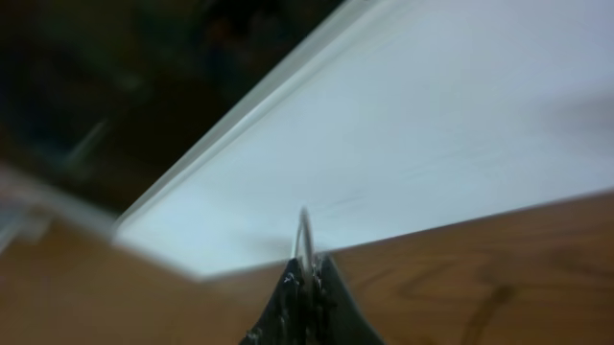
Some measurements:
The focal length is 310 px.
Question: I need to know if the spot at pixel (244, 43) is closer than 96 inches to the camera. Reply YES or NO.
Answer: YES

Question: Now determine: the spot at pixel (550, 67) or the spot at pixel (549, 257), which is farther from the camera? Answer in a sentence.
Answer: The spot at pixel (549, 257), it's more distant.

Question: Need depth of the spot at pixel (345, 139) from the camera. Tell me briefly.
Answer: 16.8 inches or so.

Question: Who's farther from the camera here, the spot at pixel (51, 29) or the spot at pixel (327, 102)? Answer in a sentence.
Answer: The spot at pixel (51, 29) is the more distant one.

